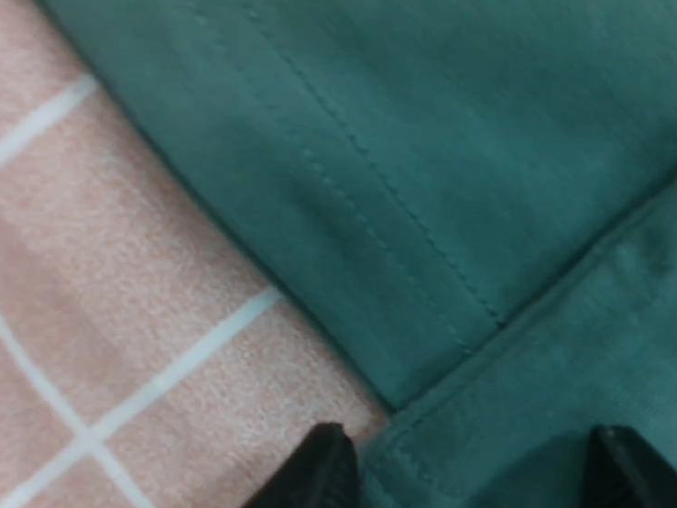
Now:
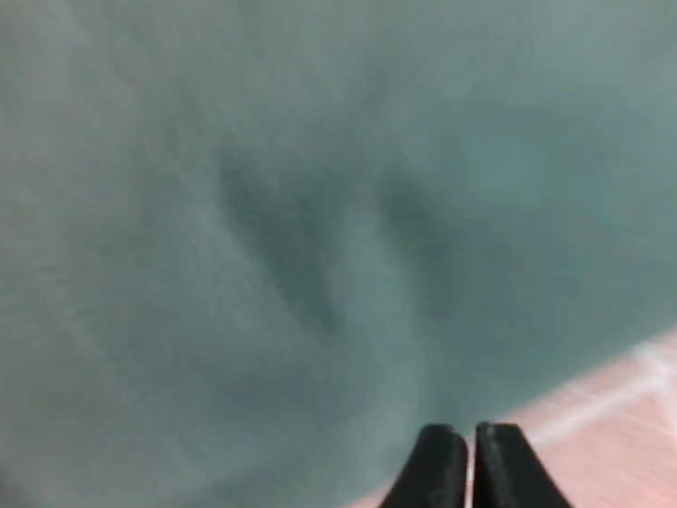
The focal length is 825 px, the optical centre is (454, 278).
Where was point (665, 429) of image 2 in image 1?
out of view
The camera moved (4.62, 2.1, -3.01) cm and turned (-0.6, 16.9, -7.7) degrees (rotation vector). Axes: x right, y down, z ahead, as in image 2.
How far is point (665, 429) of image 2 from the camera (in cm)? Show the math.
In image 1: out of view, so can't triangulate
Depth by eye ≈ 18.2 cm
